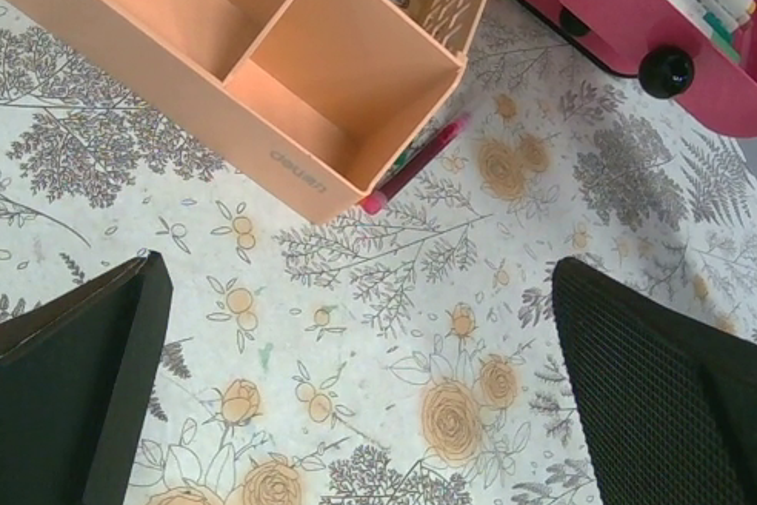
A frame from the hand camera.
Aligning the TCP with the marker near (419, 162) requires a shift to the right.
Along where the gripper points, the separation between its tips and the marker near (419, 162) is 0.178 meters.
